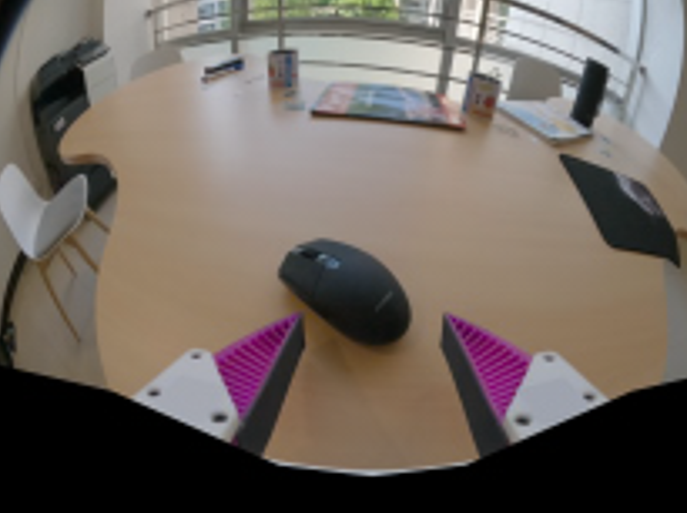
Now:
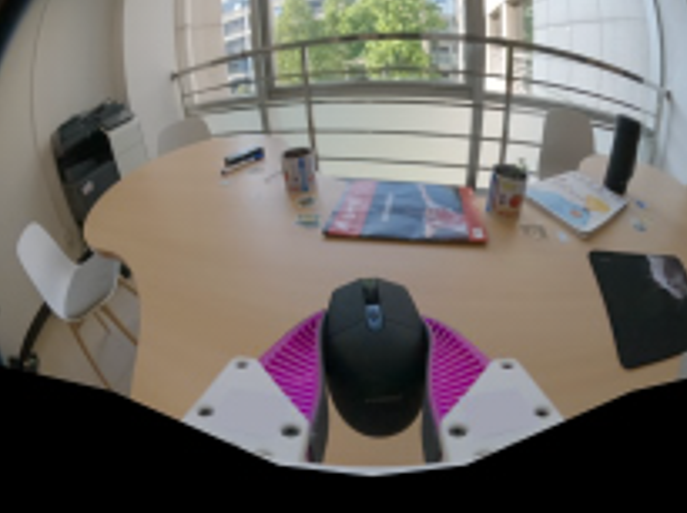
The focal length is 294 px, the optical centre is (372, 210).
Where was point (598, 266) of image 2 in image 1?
[569, 166]
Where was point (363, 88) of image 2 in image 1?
[335, 25]
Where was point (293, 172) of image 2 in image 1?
[279, 68]
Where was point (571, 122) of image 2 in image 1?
[540, 73]
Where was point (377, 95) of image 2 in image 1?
[349, 31]
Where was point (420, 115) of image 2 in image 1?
[390, 52]
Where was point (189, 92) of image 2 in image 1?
[161, 28]
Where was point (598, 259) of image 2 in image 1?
[568, 161]
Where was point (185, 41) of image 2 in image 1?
out of view
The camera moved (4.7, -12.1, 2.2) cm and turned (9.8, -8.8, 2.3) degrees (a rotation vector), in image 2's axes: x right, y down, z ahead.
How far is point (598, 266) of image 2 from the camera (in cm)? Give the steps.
In image 1: (569, 166)
Lens distortion: too large to triangulate
Estimated depth ~ 37.5 cm
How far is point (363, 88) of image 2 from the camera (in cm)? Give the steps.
In image 1: (335, 25)
Lens distortion: too large to triangulate
Estimated depth ~ 181.7 cm
